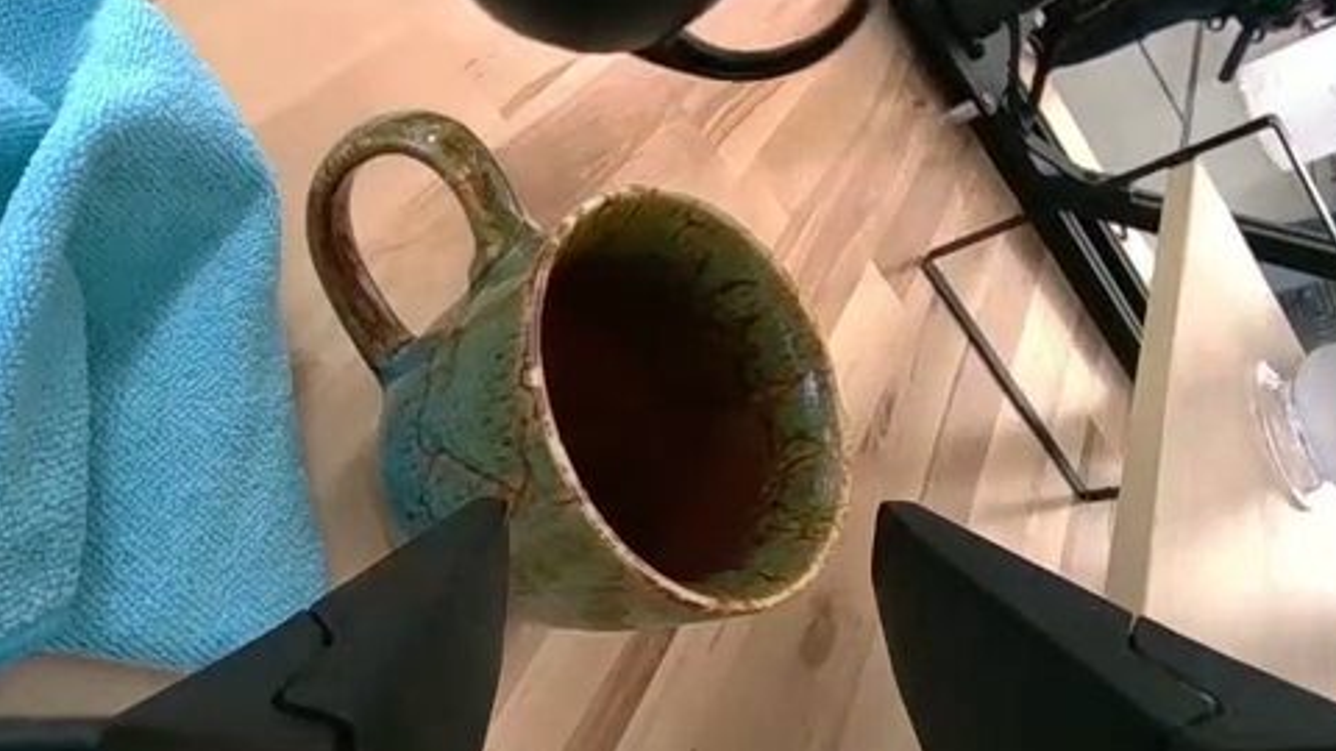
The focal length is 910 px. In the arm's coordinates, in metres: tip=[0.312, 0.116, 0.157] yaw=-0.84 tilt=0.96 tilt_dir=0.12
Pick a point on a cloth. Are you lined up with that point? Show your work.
Cloth: pixel (12, 379)
Going straight down, the gripper lands at: (246, 658)
Error right in the picture ≈ -0.068 m
Error up in the picture ≈ 0.047 m
Picture right, in the arm's axes = (cos(yaw), sin(yaw)) = (cos(-0.84), sin(-0.84)) = (0.667, -0.745)
Picture up, in the arm's axes = (-sin(yaw), cos(yaw)) = (0.745, 0.667)
Move = error right × picture right + error up × picture up = -0.068 × (0.667, -0.745) + 0.047 × (0.745, 0.667) = (-0.010, 0.082) m
New position = tip + move = (0.312, 0.116) + (-0.010, 0.082) = (0.302, 0.198) m
Length of the move = √((-0.010)² + 0.082²) = 0.083 m
Lined up (within 0.02 m)? 0.083 ≥ 0.02, so no
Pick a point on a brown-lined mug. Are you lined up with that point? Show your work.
Brown-lined mug: pixel (610, 396)
Going straight down, the gripper lands at: (246, 658)
Error right in the picture ≈ 0.080 m
Error up in the picture ≈ 0.077 m
Picture right, in the arm's axes = (cos(yaw), sin(yaw)) = (cos(-0.84), sin(-0.84)) = (0.667, -0.745)
Picture up, in the arm's axes = (-sin(yaw), cos(yaw)) = (0.745, 0.667)
Move = error right × picture right + error up × picture up = 0.080 × (0.667, -0.745) + 0.077 × (0.745, 0.667) = (0.111, -0.008) m
New position = tip + move = (0.312, 0.116) + (0.111, -0.008) = (0.423, 0.108) m
Length of the move = √(0.111² + (-0.008)²) = 0.111 m
Lined up (within 0.02 m)? 0.111 ≥ 0.02, so no
